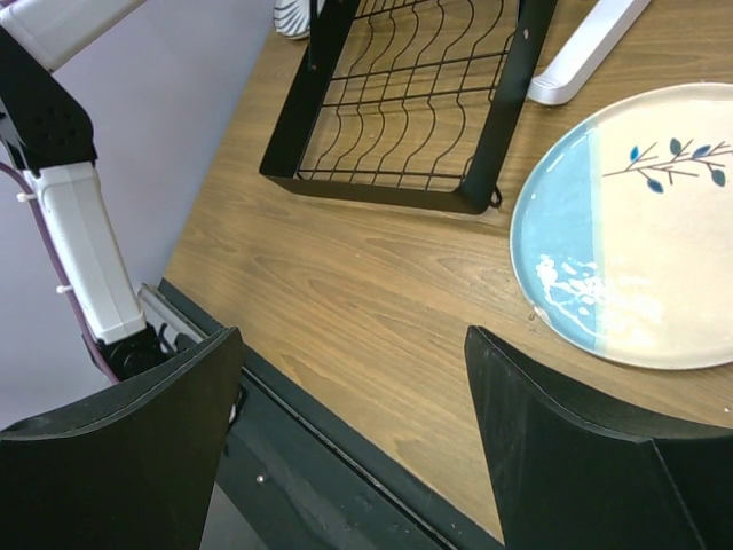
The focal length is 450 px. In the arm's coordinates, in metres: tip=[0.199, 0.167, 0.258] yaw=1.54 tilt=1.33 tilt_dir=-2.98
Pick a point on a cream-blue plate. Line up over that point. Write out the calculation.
Cream-blue plate: pixel (641, 229)
Going straight down, the gripper lands at: (566, 402)
Gap right in the image ≈ 0.075 m
Gap up in the image ≈ 0.115 m
Image right, in the arm's axes = (cos(yaw), sin(yaw)) = (cos(1.54), sin(1.54)) = (0.031, 1.000)
Image up, in the arm's axes = (-sin(yaw), cos(yaw)) = (-1.000, 0.031)
Move = gap right · image right + gap up · image up = 0.075 · (0.031, 1.000) + 0.115 · (-1.000, 0.031) = (-0.113, 0.079) m
Goal = tip + move = (0.199, 0.167) + (-0.113, 0.079) = (0.086, 0.246) m
Distance to move = √((-0.113)² + 0.079²) = 0.138 m
Lined up already (within 0.02 m)? 0.138 ≥ 0.02, so no
